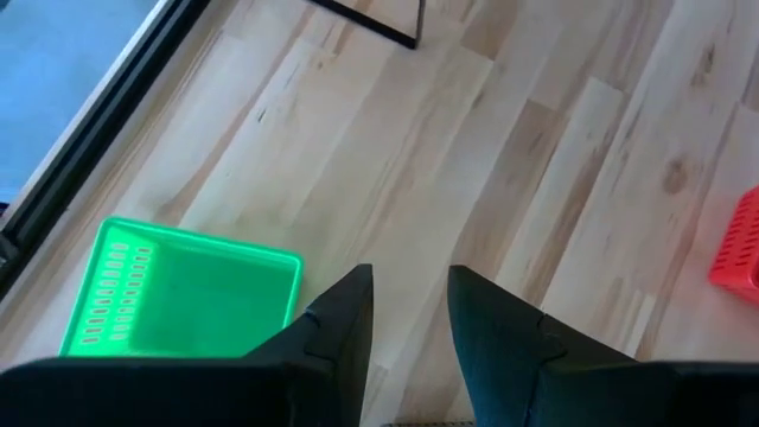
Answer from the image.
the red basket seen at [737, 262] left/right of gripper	right
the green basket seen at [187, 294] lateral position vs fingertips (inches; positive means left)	+7
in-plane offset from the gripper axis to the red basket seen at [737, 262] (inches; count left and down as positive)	(-11, +3)
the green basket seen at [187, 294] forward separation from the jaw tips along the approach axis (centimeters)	19
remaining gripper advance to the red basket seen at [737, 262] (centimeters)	17
